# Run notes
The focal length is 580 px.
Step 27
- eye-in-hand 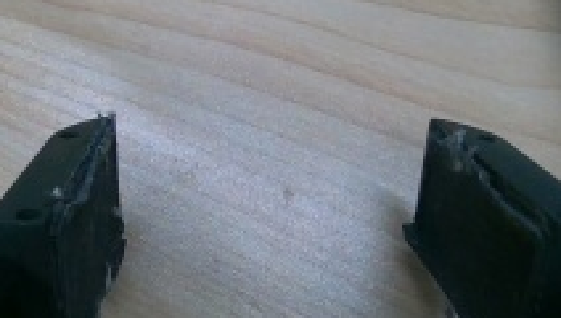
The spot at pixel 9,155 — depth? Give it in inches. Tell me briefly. Depth: 4 inches.
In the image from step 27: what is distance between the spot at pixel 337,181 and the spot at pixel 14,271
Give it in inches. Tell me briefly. About 3 inches, straight-line.
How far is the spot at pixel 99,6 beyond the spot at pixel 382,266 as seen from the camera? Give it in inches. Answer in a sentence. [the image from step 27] That's about 1 inch.
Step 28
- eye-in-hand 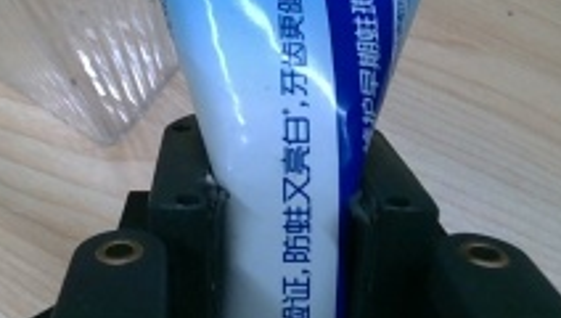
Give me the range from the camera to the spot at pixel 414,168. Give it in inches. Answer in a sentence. It's roughly 8 inches from the lens.
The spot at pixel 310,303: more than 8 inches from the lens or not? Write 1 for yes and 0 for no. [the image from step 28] 0
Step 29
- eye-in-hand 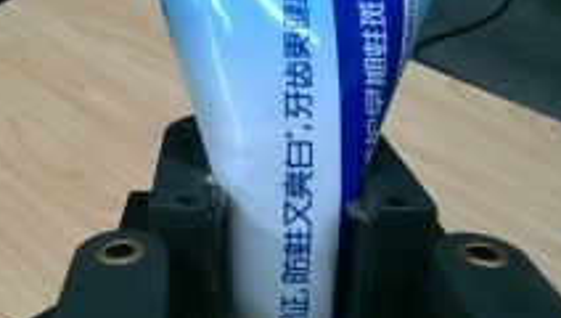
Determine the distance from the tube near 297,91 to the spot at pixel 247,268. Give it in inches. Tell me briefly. ~1 inch
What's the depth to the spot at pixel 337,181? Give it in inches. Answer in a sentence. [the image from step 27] The spot at pixel 337,181 sits about 5 inches away.
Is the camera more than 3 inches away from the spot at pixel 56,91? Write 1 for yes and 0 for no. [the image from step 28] 1
